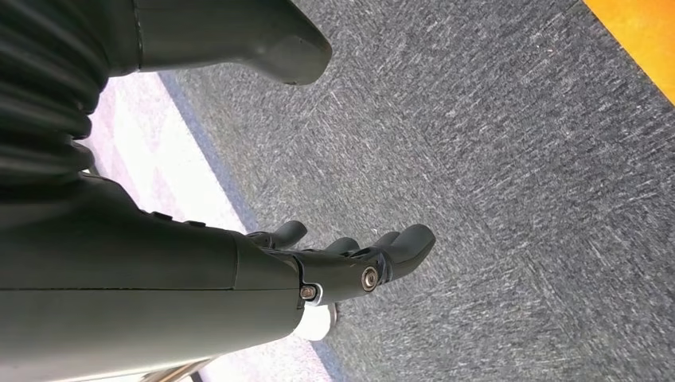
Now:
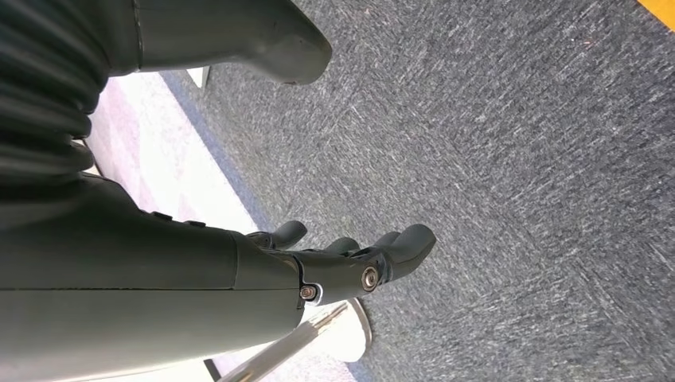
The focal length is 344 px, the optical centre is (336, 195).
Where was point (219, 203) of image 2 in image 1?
[194, 179]
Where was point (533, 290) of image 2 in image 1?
[487, 278]
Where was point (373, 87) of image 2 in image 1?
[353, 74]
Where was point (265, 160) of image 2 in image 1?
[243, 138]
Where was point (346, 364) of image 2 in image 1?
[311, 342]
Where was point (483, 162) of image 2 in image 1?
[450, 156]
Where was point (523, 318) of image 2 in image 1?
[476, 304]
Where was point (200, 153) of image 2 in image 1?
[177, 127]
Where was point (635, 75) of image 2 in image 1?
[589, 85]
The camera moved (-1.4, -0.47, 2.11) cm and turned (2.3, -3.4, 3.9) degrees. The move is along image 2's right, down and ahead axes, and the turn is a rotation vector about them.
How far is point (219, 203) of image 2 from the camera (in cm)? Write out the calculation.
Same point in image 1: (194, 179)
Lens distortion: small
Without the rotation = (194, 179) rotated by (-2.3, 3.4, -3.9) degrees = (217, 202)
Disparity in x = 217 − 219 = -2 px, too small to triangulate
Depth by eye ≈ 135.9 cm
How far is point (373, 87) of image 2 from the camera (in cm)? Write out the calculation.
Same point in image 1: (353, 74)
Lens distortion: small
Without the rotation = (353, 74) rotated by (-2.3, 3.4, -3.9) degrees = (365, 87)
Disparity in x = 365 − 373 = -8 px, too small to triangulate
Depth by eye ≈ 68.3 cm
